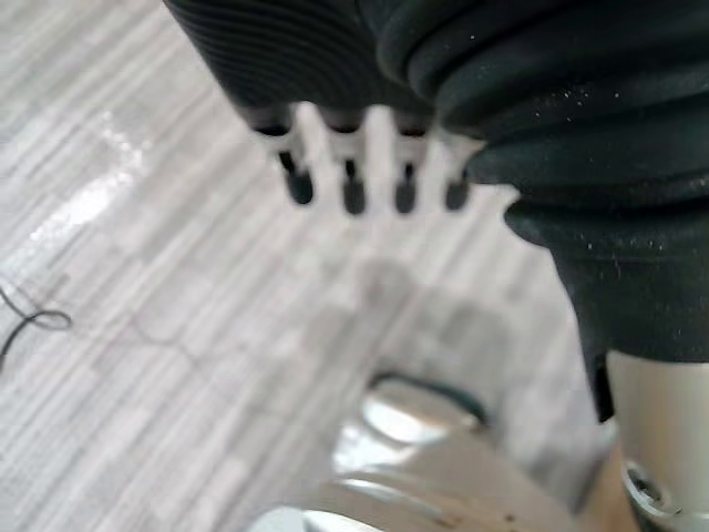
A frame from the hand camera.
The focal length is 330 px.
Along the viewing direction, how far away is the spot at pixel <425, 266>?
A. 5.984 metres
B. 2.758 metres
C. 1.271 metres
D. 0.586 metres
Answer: D
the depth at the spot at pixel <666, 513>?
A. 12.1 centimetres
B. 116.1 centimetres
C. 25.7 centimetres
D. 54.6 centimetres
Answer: A
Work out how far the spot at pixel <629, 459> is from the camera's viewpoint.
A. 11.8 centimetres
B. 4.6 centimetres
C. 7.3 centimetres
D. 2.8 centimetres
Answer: A
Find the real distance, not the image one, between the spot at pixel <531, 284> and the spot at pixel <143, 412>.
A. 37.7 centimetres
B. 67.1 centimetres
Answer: B
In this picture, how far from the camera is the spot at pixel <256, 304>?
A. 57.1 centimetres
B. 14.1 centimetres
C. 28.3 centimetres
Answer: A
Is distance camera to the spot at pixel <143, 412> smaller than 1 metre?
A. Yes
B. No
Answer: A
